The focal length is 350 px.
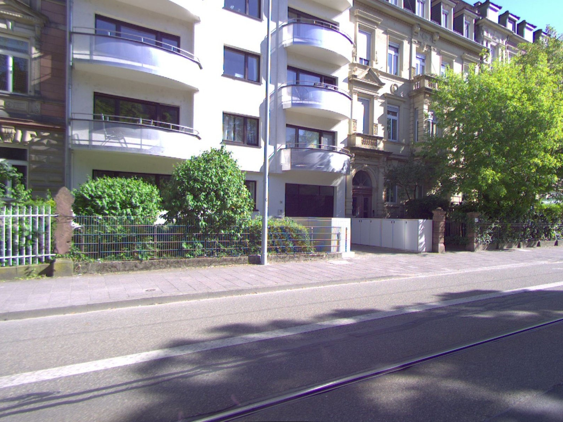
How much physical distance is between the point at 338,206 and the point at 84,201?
40.5 feet

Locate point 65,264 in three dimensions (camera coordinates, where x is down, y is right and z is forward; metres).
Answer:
(1.14, -4.76, 7.70)

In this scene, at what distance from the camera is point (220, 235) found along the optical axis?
980cm

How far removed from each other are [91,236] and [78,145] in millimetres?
5309

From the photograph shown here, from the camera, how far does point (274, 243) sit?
1057 centimetres

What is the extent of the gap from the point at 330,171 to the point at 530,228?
36.3 feet

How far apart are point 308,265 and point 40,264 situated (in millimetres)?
6228

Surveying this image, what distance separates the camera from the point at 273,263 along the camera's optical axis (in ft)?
31.6

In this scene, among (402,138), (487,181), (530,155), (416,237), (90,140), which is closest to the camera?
(90,140)

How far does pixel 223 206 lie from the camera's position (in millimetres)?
9609

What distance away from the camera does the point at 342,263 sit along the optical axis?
999 centimetres

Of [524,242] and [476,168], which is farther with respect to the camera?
[524,242]

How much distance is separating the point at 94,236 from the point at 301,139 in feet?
38.6

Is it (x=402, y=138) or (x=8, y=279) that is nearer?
(x=8, y=279)

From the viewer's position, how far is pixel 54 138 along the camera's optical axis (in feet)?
41.1

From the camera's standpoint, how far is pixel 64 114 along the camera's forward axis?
1265 cm

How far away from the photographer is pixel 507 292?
6.81 m

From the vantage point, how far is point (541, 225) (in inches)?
753

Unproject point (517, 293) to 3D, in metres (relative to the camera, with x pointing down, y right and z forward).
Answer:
(1.58, 4.65, 6.77)

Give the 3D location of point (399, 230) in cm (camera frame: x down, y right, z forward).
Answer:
(77, 496, 1449)

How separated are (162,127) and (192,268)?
6.75m

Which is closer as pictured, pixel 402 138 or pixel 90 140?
pixel 90 140

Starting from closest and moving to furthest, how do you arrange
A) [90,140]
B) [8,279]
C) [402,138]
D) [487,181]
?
[8,279] < [90,140] < [487,181] < [402,138]
